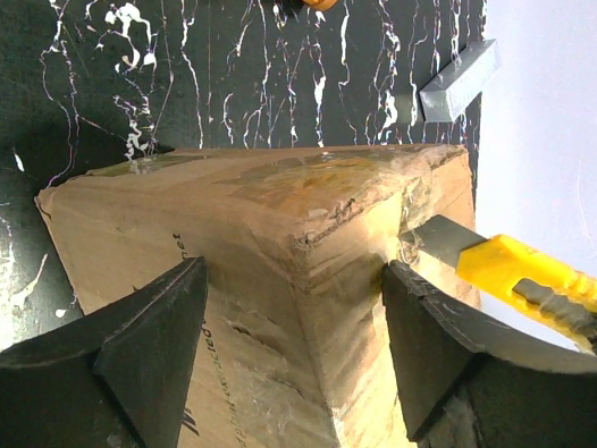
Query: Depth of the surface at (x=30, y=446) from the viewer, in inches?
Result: 2.3 in from the camera.
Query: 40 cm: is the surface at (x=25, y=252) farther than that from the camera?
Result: no
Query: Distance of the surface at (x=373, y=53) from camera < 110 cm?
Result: yes
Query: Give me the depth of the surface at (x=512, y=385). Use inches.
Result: It's about 2.4 in away.
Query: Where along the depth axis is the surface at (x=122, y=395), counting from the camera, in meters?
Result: I'd say 0.080 m.
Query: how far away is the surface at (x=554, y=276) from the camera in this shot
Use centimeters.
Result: Roughly 12.6 cm.
